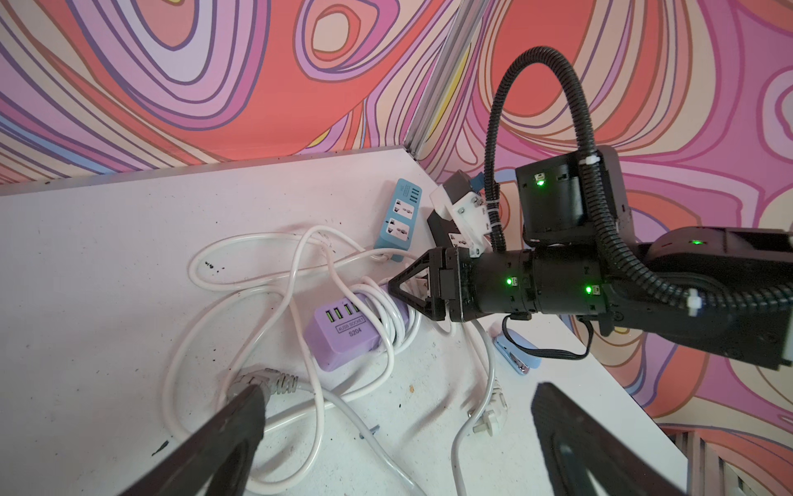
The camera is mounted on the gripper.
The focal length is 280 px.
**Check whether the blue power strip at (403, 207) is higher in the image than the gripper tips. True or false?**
True.

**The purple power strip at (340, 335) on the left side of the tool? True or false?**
True

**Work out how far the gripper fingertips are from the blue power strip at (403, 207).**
approx 40 centimetres

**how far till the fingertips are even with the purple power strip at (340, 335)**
The purple power strip at (340, 335): 14 centimetres.

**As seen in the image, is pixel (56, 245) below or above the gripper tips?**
In the image, pixel (56, 245) is above the gripper tips.

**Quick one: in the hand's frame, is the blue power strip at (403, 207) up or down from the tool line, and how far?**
Move 8 centimetres down.

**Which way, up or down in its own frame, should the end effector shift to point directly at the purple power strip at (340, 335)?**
Go down.

